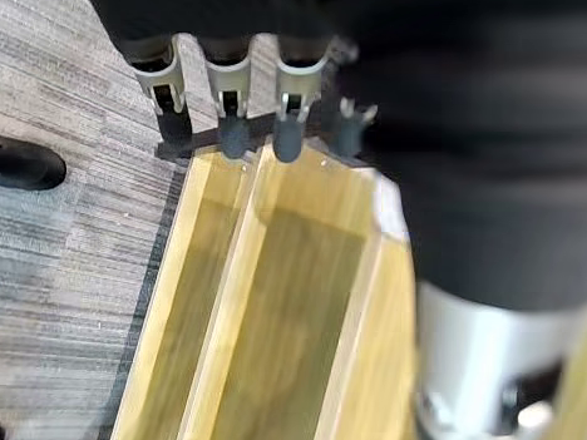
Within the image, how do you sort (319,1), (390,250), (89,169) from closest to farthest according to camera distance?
(319,1) < (390,250) < (89,169)

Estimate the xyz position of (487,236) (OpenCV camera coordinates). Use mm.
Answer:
(30, 2, 60)

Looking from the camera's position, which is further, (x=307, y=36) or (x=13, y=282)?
(x=13, y=282)

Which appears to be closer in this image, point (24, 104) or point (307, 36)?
point (307, 36)

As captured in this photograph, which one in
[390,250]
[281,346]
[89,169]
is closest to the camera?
[390,250]

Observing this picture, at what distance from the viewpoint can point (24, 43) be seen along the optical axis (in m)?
0.496

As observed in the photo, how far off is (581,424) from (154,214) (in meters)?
0.555

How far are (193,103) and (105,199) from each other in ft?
0.651

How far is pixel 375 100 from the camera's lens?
6.0cm

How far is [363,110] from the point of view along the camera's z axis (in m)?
0.070

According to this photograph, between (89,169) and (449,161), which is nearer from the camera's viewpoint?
(449,161)

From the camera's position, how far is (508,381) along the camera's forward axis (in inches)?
3.15

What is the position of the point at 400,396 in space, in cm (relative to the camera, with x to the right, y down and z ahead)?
(8.0, 13.2, 29.4)

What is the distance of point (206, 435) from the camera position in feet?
1.261

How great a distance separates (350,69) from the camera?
62mm

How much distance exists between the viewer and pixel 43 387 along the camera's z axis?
54.5 cm

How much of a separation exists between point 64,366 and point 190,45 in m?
0.507

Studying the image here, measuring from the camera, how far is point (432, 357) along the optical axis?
8.3cm

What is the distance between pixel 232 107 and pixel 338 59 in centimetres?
9.9

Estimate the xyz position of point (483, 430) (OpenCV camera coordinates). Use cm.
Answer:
(4.6, 5.1, 9.7)

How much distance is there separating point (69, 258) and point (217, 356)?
11.81 inches

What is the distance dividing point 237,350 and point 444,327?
343mm

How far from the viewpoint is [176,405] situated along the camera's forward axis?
53.8 cm
